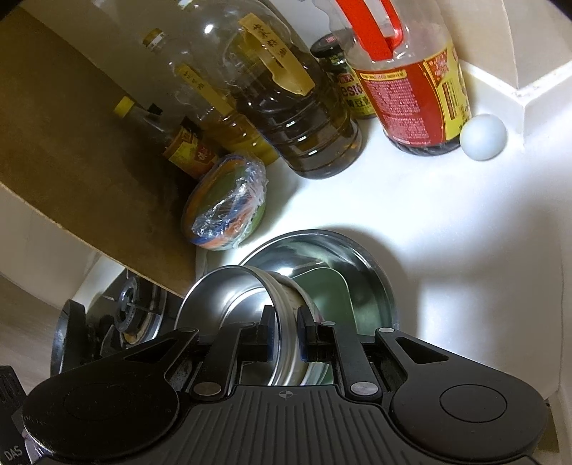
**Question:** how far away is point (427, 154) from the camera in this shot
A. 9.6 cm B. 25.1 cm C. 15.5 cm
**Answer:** B

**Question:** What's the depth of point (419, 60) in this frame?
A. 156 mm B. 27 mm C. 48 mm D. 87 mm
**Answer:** A

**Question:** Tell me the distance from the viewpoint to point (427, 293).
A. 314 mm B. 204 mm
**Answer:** B

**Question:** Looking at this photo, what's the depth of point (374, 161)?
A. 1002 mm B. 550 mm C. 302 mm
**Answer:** C

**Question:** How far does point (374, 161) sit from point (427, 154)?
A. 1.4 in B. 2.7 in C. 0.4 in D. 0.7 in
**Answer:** B

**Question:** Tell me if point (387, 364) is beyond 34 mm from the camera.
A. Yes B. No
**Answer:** A

